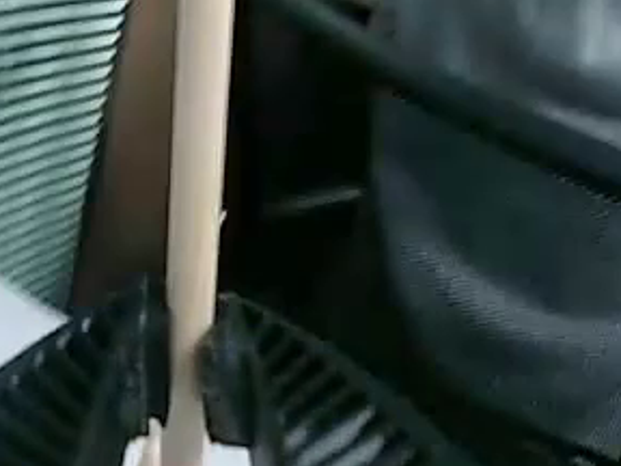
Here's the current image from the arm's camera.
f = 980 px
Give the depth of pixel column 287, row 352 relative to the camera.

11.9 centimetres

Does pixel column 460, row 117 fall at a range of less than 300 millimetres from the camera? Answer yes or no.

No

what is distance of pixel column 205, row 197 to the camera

13.0 centimetres

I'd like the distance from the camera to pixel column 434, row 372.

78.3 centimetres

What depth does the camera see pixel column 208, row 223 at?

13.2 centimetres

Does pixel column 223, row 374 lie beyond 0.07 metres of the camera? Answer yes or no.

Yes

